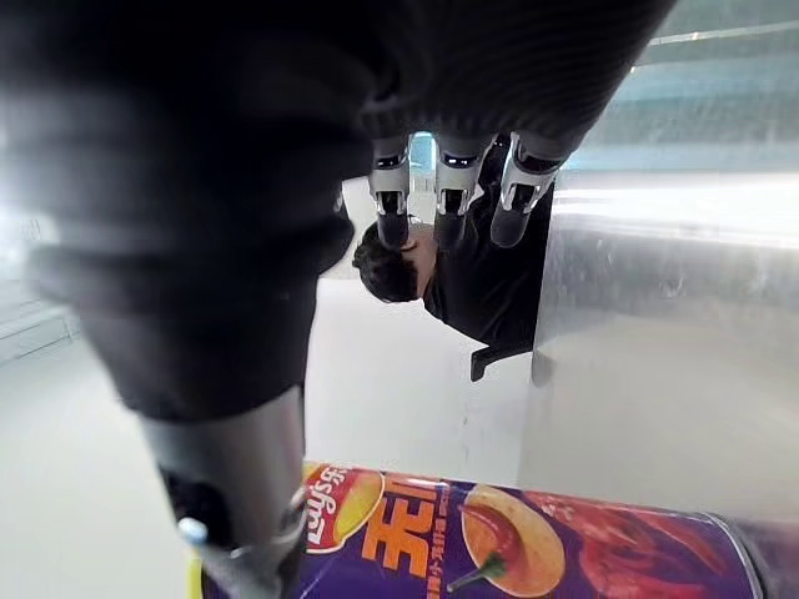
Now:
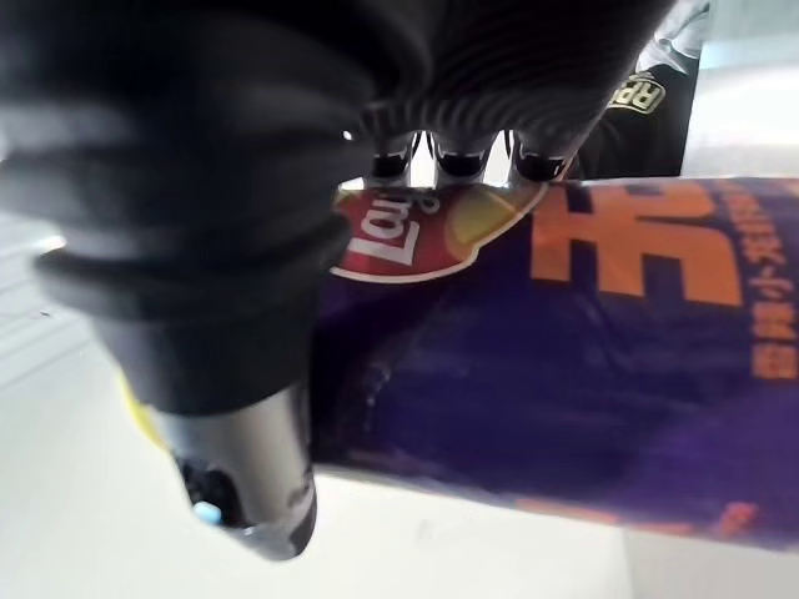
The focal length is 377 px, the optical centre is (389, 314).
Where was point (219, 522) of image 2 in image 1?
on the gripper
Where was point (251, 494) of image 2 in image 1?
on the gripper
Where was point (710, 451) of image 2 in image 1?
out of view
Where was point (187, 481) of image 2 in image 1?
on the gripper
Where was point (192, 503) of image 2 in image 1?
on the gripper
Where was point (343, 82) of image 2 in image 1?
on the gripper
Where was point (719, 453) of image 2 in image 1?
out of view
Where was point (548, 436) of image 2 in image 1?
out of view
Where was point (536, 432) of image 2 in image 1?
out of view
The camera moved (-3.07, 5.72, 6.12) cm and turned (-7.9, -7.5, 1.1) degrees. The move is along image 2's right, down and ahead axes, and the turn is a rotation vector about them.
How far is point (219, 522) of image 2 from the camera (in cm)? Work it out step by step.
Same point in image 1: it moves with the camera, so can't triangulate
Estimated depth ~ 6.8 cm
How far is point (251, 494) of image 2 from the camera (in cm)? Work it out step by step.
Same point in image 1: it moves with the camera, so can't triangulate
Estimated depth ~ 6.8 cm
